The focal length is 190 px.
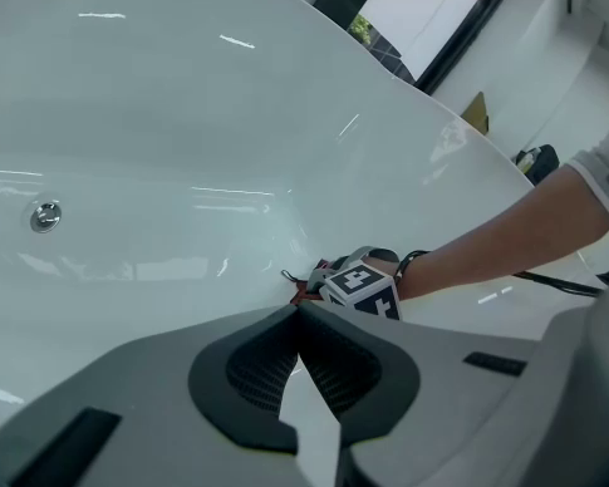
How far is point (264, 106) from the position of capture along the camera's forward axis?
0.309 meters

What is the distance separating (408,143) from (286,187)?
30.6 cm

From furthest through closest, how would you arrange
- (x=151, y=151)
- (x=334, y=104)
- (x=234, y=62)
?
(x=334, y=104)
(x=151, y=151)
(x=234, y=62)

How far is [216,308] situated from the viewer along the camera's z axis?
1.024 feet

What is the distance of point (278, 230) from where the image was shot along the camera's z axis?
0.442 meters

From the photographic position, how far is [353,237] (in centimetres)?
42.3

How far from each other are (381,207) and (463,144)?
0.217 m

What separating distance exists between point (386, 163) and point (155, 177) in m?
0.495

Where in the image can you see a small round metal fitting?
(44,217)

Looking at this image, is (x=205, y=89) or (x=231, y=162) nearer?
(x=205, y=89)

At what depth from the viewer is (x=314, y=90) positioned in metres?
0.323

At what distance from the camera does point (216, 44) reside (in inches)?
7.36

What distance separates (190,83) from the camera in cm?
21.9

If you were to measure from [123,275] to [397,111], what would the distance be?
641 mm

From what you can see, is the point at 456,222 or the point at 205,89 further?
the point at 456,222

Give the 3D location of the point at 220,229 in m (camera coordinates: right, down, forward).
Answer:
(-0.175, -0.027, 0.373)

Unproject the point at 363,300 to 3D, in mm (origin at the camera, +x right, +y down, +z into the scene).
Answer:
(62, 61, 197)

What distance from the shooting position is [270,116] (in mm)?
330
